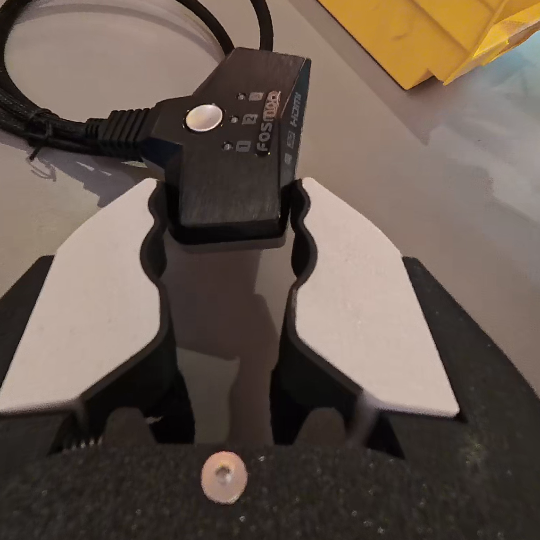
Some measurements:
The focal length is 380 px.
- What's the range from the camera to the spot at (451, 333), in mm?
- Somewhere near 79 mm.
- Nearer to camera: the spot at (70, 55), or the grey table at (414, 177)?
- The spot at (70, 55), by the look of it.
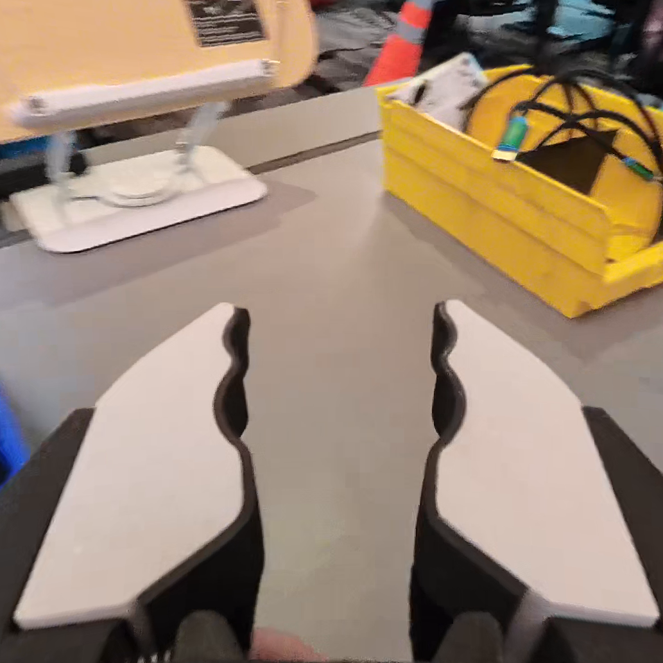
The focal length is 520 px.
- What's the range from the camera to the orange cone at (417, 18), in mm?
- Somewhere near 2007 mm.
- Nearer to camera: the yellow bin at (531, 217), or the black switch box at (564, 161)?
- The yellow bin, by the look of it.
